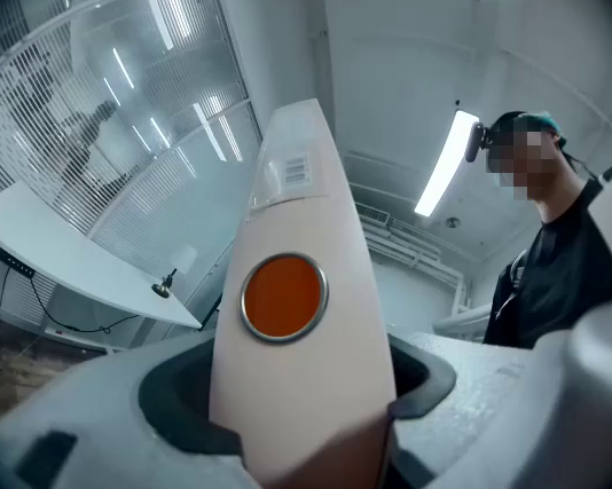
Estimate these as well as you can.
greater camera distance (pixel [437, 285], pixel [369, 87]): pixel [437, 285]
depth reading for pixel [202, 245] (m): 1.43
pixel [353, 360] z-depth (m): 0.06
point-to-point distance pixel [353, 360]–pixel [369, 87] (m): 2.22
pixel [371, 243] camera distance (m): 2.57
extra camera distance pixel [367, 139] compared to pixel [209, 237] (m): 0.43
